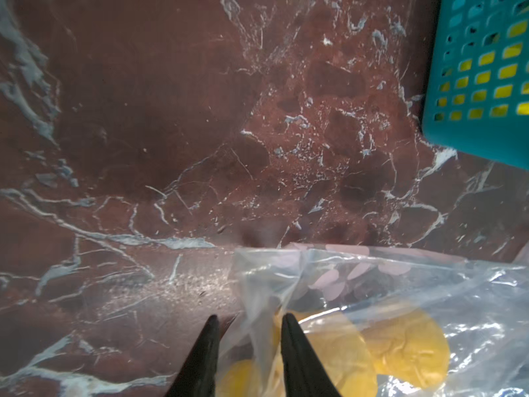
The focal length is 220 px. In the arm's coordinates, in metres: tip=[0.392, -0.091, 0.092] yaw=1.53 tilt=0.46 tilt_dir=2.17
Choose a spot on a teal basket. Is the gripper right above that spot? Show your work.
Teal basket: pixel (496, 100)
Where the gripper would land: (214, 253)
Offset right in the picture ≈ 0.172 m
Offset up in the picture ≈ 0.097 m
Picture right, in the arm's axes = (cos(yaw), sin(yaw)) = (cos(1.53), sin(1.53)) = (0.041, 0.999)
Picture up, in the arm's axes = (-sin(yaw), cos(yaw)) = (-0.999, 0.041)
Move = offset right × picture right + offset up × picture up = 0.172 × (0.041, 0.999) + 0.097 × (-0.999, 0.041) = (-0.090, 0.176) m
Target = tip + move = (0.392, -0.091) + (-0.090, 0.176) = (0.302, 0.085) m
Distance to move = √((-0.090)² + 0.176²) = 0.198 m
Lined up (within 0.02 m)? 0.198 ≥ 0.02, so no
